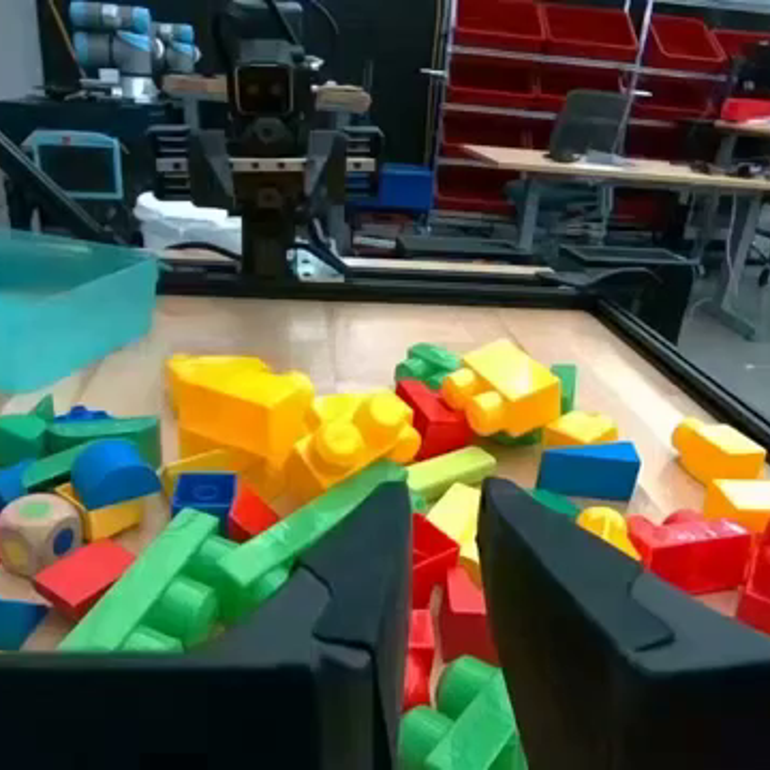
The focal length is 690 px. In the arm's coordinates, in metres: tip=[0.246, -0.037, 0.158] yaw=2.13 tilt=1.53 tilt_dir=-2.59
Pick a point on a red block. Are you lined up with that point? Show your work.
Red block: pixel (82, 576)
Going straight down, the gripper lands: below the picture
Gap right in the picture ≈ -0.138 m
Gap up in the picture ≈ 0.163 m
Picture right, in the arm's axes = (cos(yaw), sin(yaw)) = (cos(2.13), sin(2.13)) = (-0.531, 0.848)
Picture up, in the arm's axes = (-sin(yaw), cos(yaw)) = (-0.848, -0.531)
Move = gap right × picture right + gap up × picture up = -0.138 × (-0.531, 0.848) + 0.163 × (-0.848, -0.531) = (-0.065, -0.204) m
Goal = tip + move = (0.246, -0.037) + (-0.065, -0.204) = (0.181, -0.241) m
Length of the move = √((-0.065)² + (-0.204)²) = 0.214 m
Lined up (within 0.02 m)? 0.214 ≥ 0.02, so no
